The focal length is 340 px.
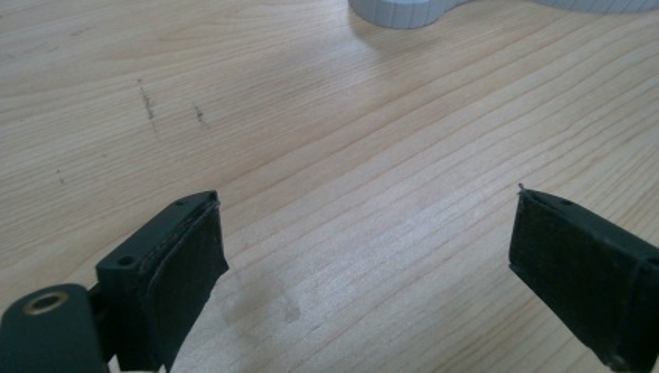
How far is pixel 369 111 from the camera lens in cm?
16.2

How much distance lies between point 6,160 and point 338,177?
0.146 m

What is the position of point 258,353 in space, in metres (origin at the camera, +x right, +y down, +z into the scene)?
(-0.024, 0.056, 0.112)

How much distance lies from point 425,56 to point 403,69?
0.016m

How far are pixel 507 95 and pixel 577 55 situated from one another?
0.179 ft

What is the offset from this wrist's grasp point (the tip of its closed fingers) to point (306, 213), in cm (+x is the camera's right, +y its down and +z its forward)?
(-1.9, 0.3, 2.3)

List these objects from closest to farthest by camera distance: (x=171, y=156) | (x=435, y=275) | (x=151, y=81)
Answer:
(x=435, y=275)
(x=171, y=156)
(x=151, y=81)

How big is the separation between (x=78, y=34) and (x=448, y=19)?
21.2 cm

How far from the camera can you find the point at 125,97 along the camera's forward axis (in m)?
0.166

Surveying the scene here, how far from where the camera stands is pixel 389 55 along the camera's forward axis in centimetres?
18.2

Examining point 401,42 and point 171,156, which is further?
point 401,42

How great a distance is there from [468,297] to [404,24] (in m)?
0.149

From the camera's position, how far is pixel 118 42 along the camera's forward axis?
0.609 feet

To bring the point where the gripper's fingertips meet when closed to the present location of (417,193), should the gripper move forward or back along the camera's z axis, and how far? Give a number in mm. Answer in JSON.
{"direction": "forward", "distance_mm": 28}

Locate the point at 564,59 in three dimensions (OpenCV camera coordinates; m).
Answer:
(0.127, -0.068, 0.180)

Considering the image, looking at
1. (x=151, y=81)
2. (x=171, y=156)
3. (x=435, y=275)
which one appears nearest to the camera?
(x=435, y=275)

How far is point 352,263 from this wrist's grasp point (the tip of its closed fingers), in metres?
0.025

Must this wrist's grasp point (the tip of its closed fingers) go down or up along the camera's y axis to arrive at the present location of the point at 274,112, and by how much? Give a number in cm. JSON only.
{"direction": "up", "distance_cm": 4.3}

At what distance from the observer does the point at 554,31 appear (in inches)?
7.53

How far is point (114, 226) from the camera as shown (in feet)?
0.438

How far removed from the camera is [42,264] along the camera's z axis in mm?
126

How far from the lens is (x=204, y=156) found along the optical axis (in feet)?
0.491

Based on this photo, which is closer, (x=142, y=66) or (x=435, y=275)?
(x=435, y=275)

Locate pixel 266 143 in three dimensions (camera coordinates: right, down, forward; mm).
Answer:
(-29, -20, 153)

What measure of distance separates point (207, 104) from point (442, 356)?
147 millimetres

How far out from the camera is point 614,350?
0.065 m

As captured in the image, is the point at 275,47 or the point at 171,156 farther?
the point at 275,47
